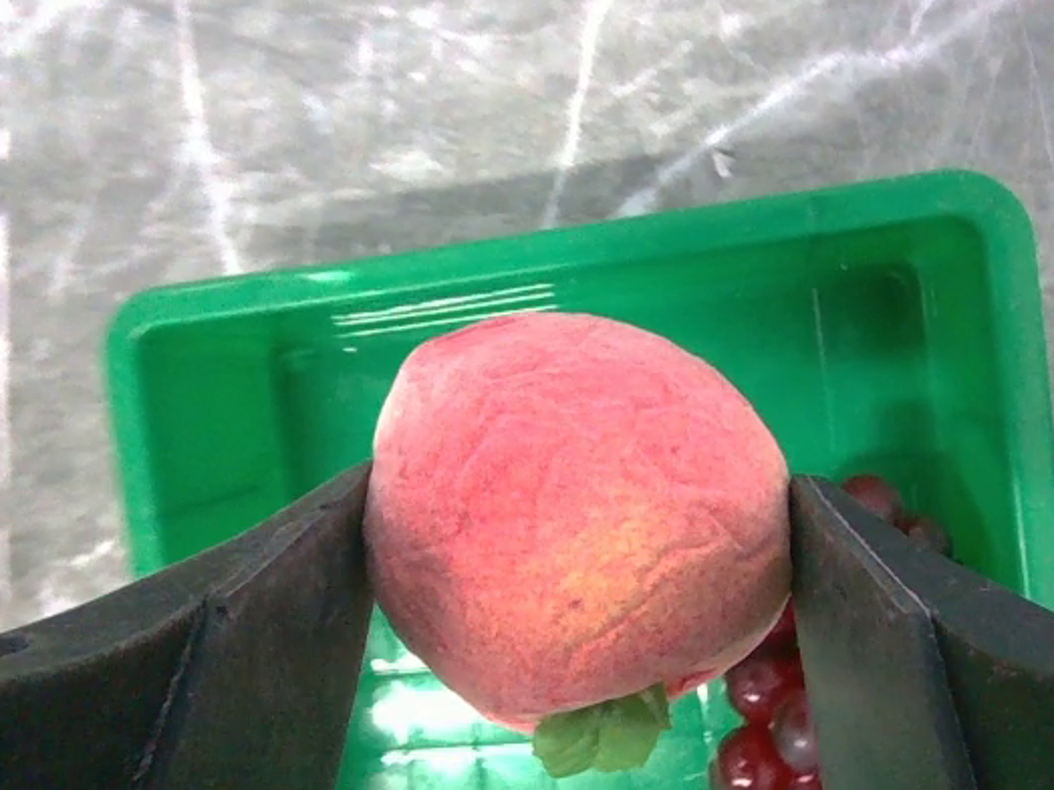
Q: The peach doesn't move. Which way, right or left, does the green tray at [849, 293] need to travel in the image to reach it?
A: left
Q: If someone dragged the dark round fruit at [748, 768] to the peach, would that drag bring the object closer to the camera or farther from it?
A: closer
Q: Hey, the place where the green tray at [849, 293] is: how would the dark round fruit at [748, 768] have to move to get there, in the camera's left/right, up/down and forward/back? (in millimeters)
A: right: 37, then up: 128, then forward: 44
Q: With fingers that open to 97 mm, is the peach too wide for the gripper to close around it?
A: No
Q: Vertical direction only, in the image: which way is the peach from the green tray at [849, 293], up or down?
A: down
